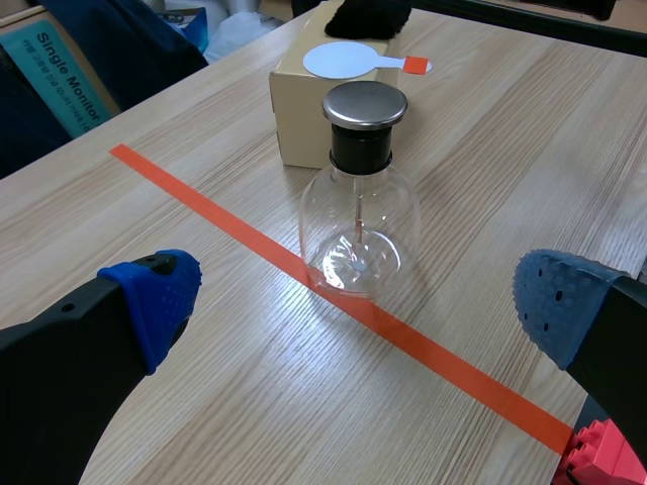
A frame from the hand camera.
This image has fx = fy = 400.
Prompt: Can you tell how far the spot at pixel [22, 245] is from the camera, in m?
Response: 0.380 m

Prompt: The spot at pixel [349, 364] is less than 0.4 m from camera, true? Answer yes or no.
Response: yes

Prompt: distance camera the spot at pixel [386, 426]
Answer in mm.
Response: 258 mm

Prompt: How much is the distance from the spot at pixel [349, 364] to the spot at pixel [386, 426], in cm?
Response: 4.9 cm

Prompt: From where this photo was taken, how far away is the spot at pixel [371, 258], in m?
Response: 0.290 m

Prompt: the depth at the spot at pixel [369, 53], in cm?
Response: 35.3 cm

